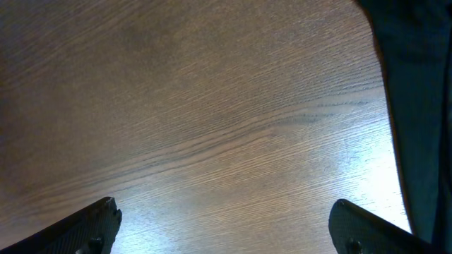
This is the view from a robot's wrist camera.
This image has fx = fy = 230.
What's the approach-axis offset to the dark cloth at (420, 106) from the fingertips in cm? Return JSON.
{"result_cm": 13.0}
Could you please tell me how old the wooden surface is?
The photo can't show its age.
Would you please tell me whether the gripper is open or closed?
It is open.
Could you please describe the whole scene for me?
A brown wooden surface with visible grain fills most of the view, with some light reflecting off its lower part. Dark fabric lies along the right side, and two black gripper fingers reach in from the bottom corners.
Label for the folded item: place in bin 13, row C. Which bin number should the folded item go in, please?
Bin 13.
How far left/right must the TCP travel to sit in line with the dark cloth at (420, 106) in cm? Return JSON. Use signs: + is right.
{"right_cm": 18.3}
